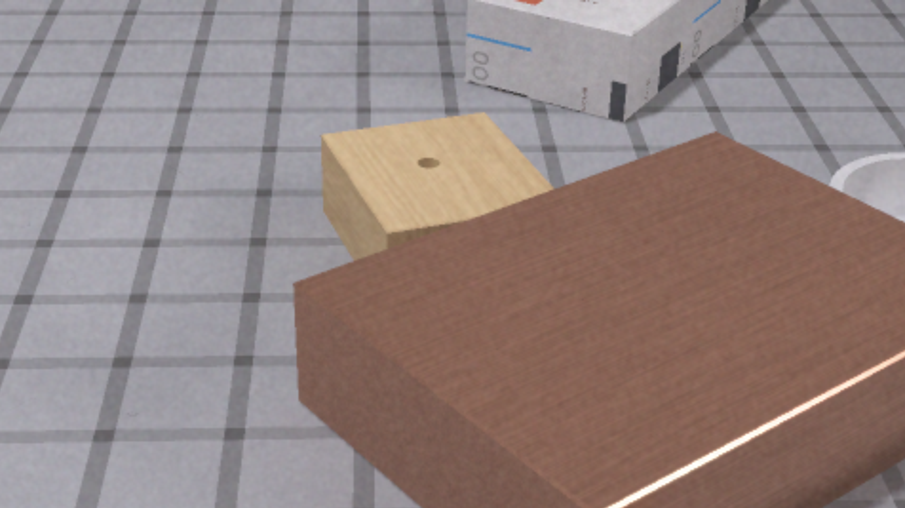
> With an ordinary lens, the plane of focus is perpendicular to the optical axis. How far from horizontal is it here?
60 degrees.
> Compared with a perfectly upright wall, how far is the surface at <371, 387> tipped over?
0 degrees.
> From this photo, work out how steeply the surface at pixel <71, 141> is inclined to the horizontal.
0 degrees.
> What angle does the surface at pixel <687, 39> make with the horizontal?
90 degrees.
